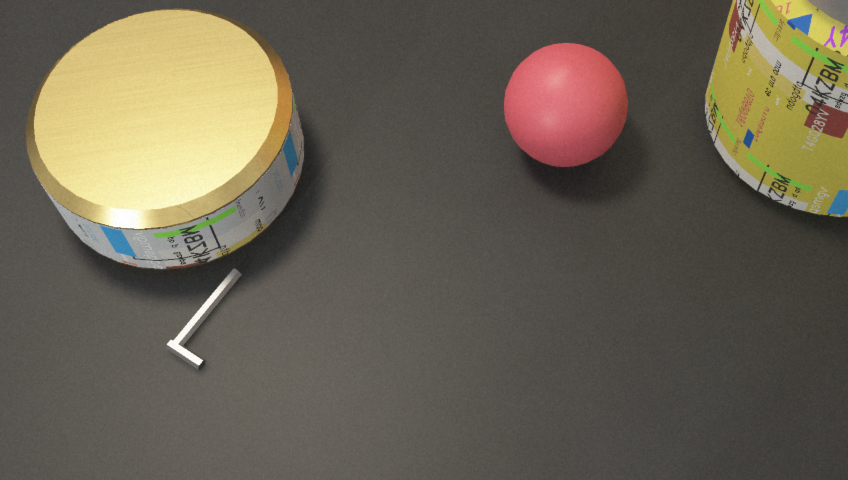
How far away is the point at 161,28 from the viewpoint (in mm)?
360

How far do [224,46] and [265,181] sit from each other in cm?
5.0

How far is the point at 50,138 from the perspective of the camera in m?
0.341

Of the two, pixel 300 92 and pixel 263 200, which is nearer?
pixel 263 200

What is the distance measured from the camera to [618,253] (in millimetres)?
352

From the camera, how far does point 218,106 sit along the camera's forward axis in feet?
1.129

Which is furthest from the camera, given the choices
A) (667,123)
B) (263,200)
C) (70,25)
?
(70,25)

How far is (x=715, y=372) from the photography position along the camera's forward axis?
1.086 ft

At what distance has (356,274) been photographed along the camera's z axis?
353mm

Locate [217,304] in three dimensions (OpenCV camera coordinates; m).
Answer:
(-0.066, 0.021, 0.350)

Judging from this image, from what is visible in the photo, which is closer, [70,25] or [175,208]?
[175,208]

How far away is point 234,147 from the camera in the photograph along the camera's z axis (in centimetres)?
33.6

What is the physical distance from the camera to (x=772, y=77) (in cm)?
31.2

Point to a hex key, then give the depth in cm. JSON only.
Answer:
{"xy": [197, 321], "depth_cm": 34.4}

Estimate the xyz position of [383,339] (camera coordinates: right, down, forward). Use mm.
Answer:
(-13, 31, 341)

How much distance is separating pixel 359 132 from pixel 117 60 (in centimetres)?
8.3

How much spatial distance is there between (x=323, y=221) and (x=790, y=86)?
15.1 centimetres

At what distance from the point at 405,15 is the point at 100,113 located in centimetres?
11.9
